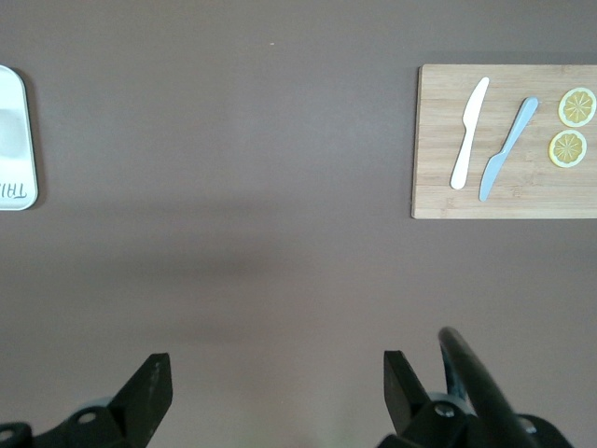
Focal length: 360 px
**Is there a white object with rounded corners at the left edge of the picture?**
Yes, a white object with rounded corners is partly visible at the left edge.

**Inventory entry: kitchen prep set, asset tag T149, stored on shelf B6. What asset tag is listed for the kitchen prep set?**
The asset tag listed is T149.

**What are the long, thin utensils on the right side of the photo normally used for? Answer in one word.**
Cutting

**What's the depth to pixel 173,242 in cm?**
approximately 59.9 cm

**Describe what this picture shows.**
A robot's black gripper fingers are at the bottom of a view of a grey surface, with a wooden board holding two knives and two lemon slices at the upper right and part of a white object at the left.

